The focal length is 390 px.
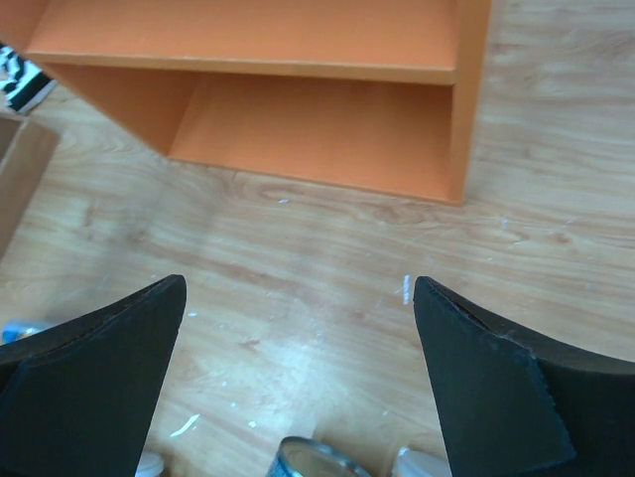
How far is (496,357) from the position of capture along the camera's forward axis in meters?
0.084

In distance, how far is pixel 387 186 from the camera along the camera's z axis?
1.205 ft

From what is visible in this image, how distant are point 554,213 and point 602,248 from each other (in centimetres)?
4.5

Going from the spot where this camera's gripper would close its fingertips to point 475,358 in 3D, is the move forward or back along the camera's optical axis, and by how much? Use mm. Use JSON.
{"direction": "back", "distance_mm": 55}

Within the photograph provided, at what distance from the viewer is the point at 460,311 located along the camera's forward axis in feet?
0.348

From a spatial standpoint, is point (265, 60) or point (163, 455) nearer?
point (265, 60)

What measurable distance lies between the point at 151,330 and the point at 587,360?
11.3 cm

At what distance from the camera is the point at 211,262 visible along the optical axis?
16.30 inches

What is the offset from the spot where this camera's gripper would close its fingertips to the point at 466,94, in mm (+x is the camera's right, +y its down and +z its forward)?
(86, -93, 52)

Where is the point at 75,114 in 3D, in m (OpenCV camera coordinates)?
(-0.344, -0.174, 0.551)

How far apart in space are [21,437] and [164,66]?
0.247m

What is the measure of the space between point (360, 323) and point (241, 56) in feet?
0.780

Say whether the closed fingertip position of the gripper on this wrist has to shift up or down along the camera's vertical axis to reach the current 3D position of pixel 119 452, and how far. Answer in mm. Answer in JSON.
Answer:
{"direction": "down", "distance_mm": 38}

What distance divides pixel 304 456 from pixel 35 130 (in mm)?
532

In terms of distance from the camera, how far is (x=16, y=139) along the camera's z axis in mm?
499

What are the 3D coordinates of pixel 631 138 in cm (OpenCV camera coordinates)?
(27.1, -8.3, 32.7)

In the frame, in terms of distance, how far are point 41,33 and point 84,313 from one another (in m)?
0.293

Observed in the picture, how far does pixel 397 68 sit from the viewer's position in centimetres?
19.6

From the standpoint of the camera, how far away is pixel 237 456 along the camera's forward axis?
13.68 inches

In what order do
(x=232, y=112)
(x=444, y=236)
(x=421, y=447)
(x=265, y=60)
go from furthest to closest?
(x=232, y=112) → (x=444, y=236) → (x=421, y=447) → (x=265, y=60)

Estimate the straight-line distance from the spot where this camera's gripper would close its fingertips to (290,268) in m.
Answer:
0.237

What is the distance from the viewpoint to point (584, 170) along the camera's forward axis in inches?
13.01

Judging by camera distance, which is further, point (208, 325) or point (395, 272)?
point (208, 325)

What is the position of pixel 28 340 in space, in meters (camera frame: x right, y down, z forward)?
(-0.064, 0.023, 0.086)

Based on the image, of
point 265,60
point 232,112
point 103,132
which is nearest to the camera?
point 265,60

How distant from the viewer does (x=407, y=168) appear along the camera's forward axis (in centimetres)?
36.6

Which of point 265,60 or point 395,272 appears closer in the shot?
point 265,60
